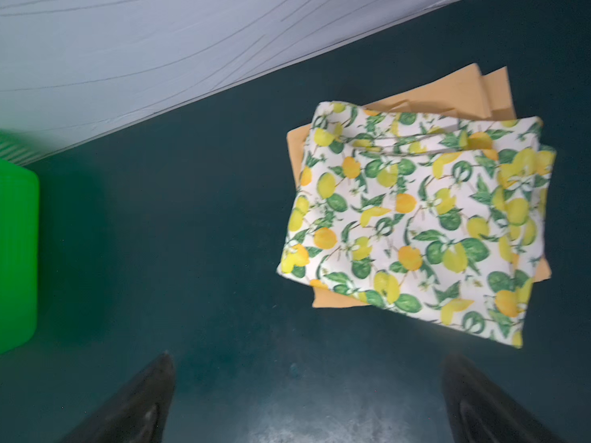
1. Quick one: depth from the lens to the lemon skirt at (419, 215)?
approximately 26.8 cm
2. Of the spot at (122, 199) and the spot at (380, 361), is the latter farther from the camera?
no
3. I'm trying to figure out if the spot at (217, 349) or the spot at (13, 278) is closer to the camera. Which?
the spot at (217, 349)
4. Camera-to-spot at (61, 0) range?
approximately 30.0 cm
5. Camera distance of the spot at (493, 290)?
approximately 22.9 cm
